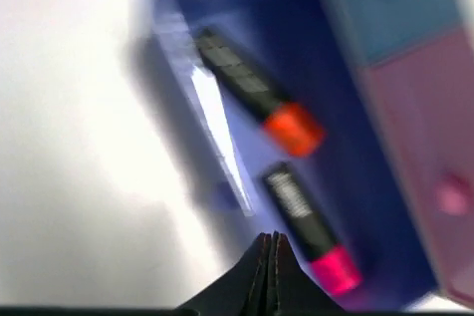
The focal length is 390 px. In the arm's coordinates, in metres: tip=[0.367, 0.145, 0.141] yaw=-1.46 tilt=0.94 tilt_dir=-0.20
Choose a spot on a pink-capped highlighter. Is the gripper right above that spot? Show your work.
Pink-capped highlighter: pixel (338, 275)
Where the gripper would land: (205, 220)
Gap right in the image: about 0.090 m
Gap up in the image: about -0.039 m
Image right, in the arm's axes = (cos(yaw), sin(yaw)) = (cos(-1.46), sin(-1.46)) = (0.111, -0.994)
Image up, in the arm's axes = (-sin(yaw), cos(yaw)) = (0.994, 0.111)
Move = gap right * image right + gap up * image up = 0.090 * (0.111, -0.994) + (-0.039) * (0.994, 0.111) = (-0.029, -0.094) m
Goal = tip + move = (0.367, 0.145) + (-0.029, -0.094) = (0.338, 0.051) m
Distance to move = sqrt((-0.029)^2 + (-0.094)^2) = 0.098 m
Lined up (within 0.02 m)? 0.098 >= 0.02, so no
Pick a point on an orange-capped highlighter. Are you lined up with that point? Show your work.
Orange-capped highlighter: pixel (289, 124)
Where the gripper would land: (205, 220)
Gap right in the image: about 0.051 m
Gap up in the image: about 0.066 m
Image right, in the arm's axes = (cos(yaw), sin(yaw)) = (cos(-1.46), sin(-1.46)) = (0.111, -0.994)
Image up, in the arm's axes = (-sin(yaw), cos(yaw)) = (0.994, 0.111)
Move = gap right * image right + gap up * image up = 0.051 * (0.111, -0.994) + 0.066 * (0.994, 0.111) = (0.071, -0.043) m
Goal = tip + move = (0.367, 0.145) + (0.071, -0.043) = (0.438, 0.102) m
Distance to move = sqrt(0.071^2 + (-0.043)^2) = 0.083 m
Lined up (within 0.02 m)? 0.083 >= 0.02, so no
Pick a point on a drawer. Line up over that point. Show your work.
Drawer: pixel (439, 126)
Where the gripper would land: (205, 220)
Gap right in the image: about 0.085 m
Gap up in the image: about 0.052 m
Image right, in the arm's axes = (cos(yaw), sin(yaw)) = (cos(-1.46), sin(-1.46)) = (0.111, -0.994)
Image up, in the arm's axes = (-sin(yaw), cos(yaw)) = (0.994, 0.111)
Move = gap right * image right + gap up * image up = 0.085 * (0.111, -0.994) + 0.052 * (0.994, 0.111) = (0.061, -0.079) m
Goal = tip + move = (0.367, 0.145) + (0.061, -0.079) = (0.428, 0.066) m
Distance to move = sqrt(0.061^2 + (-0.079)^2) = 0.100 m
Already lined up (within 0.02 m)? 0.100 >= 0.02, so no
